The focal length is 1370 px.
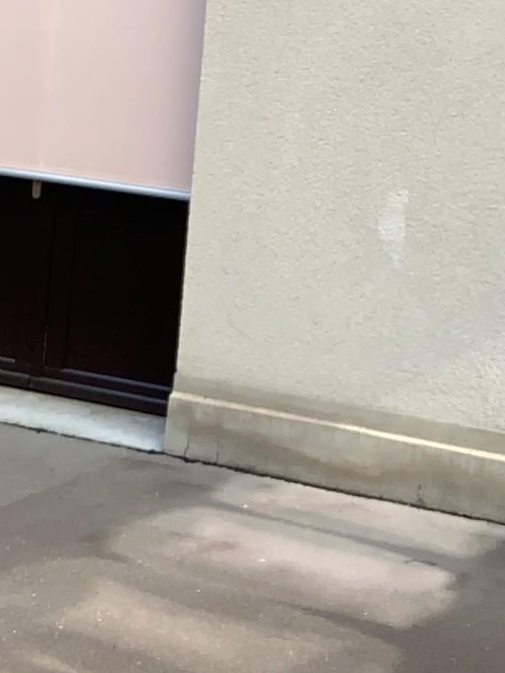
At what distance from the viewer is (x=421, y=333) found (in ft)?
15.9

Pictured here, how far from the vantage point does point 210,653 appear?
11.6 feet

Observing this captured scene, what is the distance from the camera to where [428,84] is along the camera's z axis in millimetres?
4714

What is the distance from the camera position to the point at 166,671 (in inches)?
135

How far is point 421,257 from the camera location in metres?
4.80

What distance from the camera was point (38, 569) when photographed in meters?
4.03

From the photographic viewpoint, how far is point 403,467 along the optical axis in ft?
16.1

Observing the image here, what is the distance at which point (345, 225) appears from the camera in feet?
16.2
